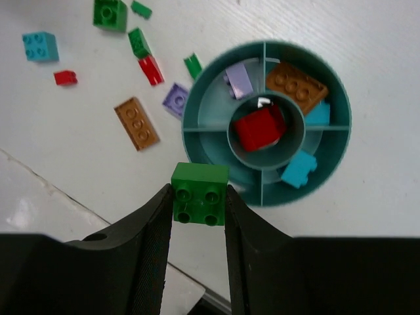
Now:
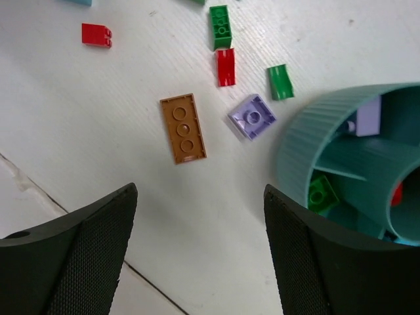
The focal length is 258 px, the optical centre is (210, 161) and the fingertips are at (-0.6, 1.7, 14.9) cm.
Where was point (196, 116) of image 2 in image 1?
[143, 112]
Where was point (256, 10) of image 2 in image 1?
[163, 21]
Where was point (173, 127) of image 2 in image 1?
[130, 125]
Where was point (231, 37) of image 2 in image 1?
[147, 47]
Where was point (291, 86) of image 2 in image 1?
[201, 67]
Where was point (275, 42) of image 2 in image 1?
[184, 39]
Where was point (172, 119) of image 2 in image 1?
[127, 118]
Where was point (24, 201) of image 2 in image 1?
[53, 202]
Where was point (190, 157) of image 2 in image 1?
[148, 143]
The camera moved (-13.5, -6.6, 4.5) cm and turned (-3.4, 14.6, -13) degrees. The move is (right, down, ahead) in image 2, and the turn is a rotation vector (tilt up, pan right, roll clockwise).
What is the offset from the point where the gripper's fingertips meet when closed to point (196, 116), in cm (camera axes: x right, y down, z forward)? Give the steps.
Same point in image 1: (143, 112)
Lens distortion: small
Corrected for the turn = (143, 112) rotated by (3.4, -14.6, 13) degrees = (82, 67)
Parallax in x = 82 - 196 = -114 px
Pixels from centre = 82 - 210 = -128 px
Depth = (focal length * move right - pixels from centre * move ahead) / parallax = (258 * (-13.5) - (-128) * 4.5) / (-114) = (-3483 - (-576)) / (-114) = -2907 / (-114) = 25.5 cm
Right of the camera = (x - centre x) * depth / focal length = (196 - 210) * 25.5 / 258 = -1.4 cm
Down from the camera = (y - centre y) * depth / focal length = (116 - 161) * 25.5 / 258 = -4.4 cm
From the fingertips = (right, down, depth) - fingertips = (-1.4, -4.4, 25.5) - (-0.6, 1.7, 14.9) = (-0.8, -6.1, 10.6) cm
If I closed now, would that point be between the fingertips? no
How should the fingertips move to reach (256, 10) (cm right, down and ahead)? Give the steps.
Same point in image 1: (163, 21)
Lens distortion: small
Corrected for the turn = (163, 21) rotated by (3.4, -14.6, 13) degrees = (127, -26)
Parallax in x = 127 - 256 = -129 px
Pixels from centre = 127 - 210 = -83 px
Depth = (focal length * move right - pixels from centre * move ahead) / parallax = (258 * (-13.5) - (-83) * 4.5) / (-129) = (-3483 - (-373.5)) / (-129) = -3109.5 / (-129) = 24.1 cm
Right of the camera ≈ 4.4 cm
Down from the camera ≈ -14.3 cm
From the fingertips = (right, down, depth) - fingertips = (4.4, -14.3, 24.1) - (-0.6, 1.7, 14.9) = (5.0, -16.0, 9.2) cm
If I closed now, would that point be between the fingertips? no
